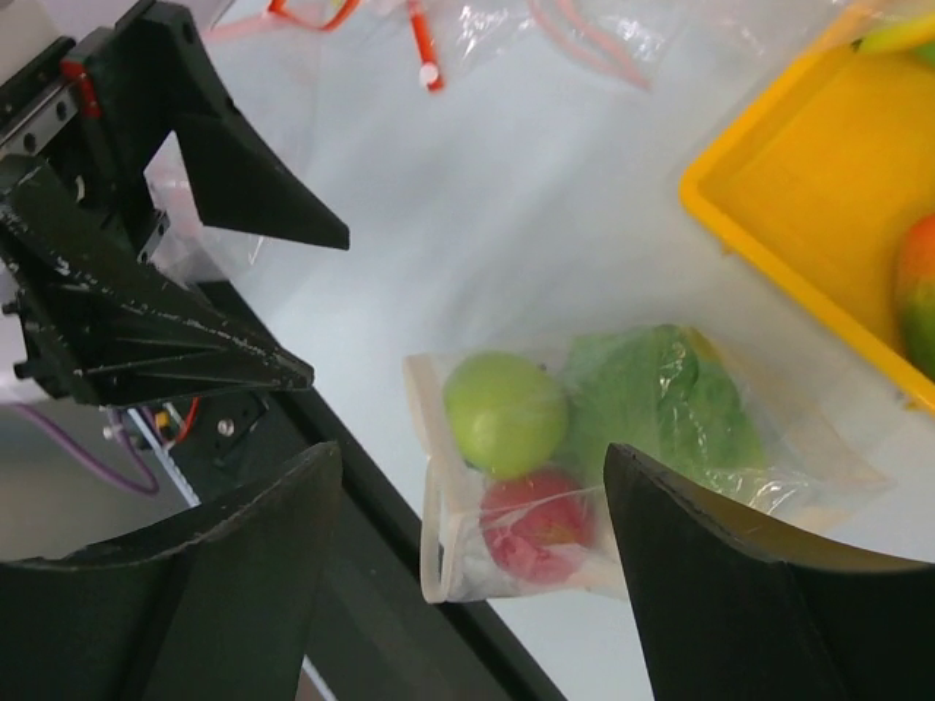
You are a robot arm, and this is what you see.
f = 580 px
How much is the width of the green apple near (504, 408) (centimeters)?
Looks like 8.1 cm.

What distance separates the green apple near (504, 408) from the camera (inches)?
About 13.6 in from the camera.

